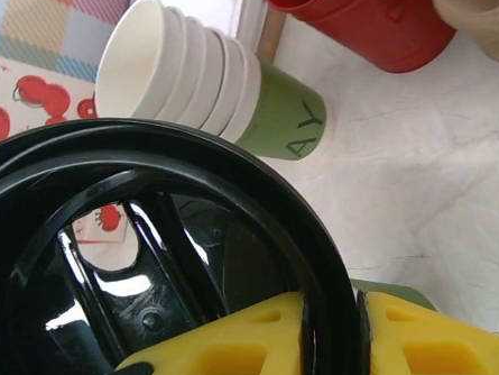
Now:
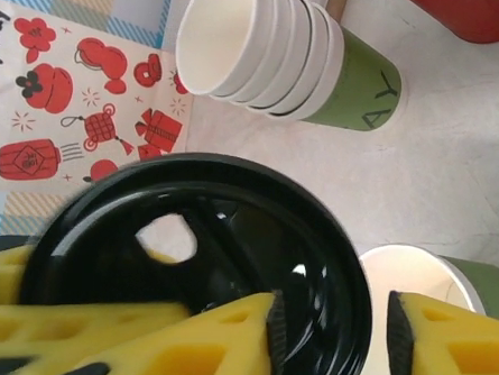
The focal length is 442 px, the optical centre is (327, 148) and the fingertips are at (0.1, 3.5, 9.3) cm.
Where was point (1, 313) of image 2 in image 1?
out of view
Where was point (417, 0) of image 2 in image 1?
[328, 32]
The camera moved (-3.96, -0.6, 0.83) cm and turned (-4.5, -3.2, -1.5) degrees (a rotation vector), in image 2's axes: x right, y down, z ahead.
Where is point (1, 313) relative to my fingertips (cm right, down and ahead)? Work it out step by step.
Match in image 1: out of view, so can't triangulate
Depth ~ 10.4 cm
Right of the camera = (x - centre x) * depth / focal length = (1 - 327) * 10.4 / 442 = -7.7 cm
Down from the camera = (y - centre y) * depth / focal length = (313 - 148) * 10.4 / 442 = 3.9 cm
From the fingertips = (right, down, depth) - fingertips = (-7.7, 3.9, 10.4) - (0.1, 3.5, 9.3) = (-7.8, 0.4, 1.1) cm
Would closing now pinch that exact spot? no
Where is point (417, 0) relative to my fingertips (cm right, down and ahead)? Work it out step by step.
Match in image 1: (328, 32)
Lens distortion: small
Corrected for the turn = (328, 32) rotated by (4.5, 3.2, 1.5) degrees = (357, -6)
Parallax in x = 357 - 417 = -60 px
Pixels from centre = 357 - 327 = 30 px
Depth = (focal length * move right - pixels from centre * move ahead) / parallax = (442 * (-3.96) - 30 * 0.83) / (-60) = (-1750.32 - 24.9) / (-60) = -1775.22 / (-60) = 29.6 cm
Right of the camera = (x - centre x) * depth / focal length = (417 - 327) * 29.6 / 442 = 6.0 cm
Down from the camera = (y - centre y) * depth / focal length = (0 - 148) * 29.6 / 442 = -9.9 cm
From the fingertips = (right, down, depth) - fingertips = (6.0, -9.9, 29.6) - (0.1, 3.5, 9.3) = (5.9, -13.4, 20.3) cm
Would closing now pinch that exact spot? no
